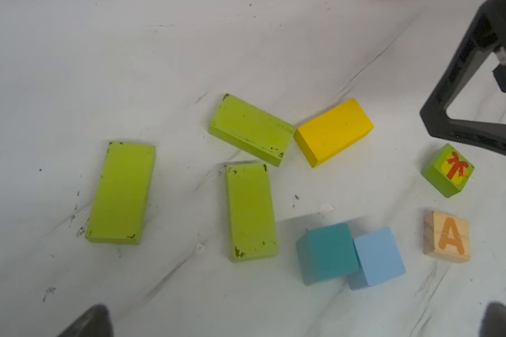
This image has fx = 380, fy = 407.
If the hand sits mid-frame, which side of it, right or left, has more room to spare because of the light-blue cube near (376, 246)? Answer: left
Suppose a robot must pull the yellow block near (343, 126), not push it, so it ends up further off-centre in the image. Which side of the yellow block near (343, 126) should the gripper hold, right or left? Answer: right
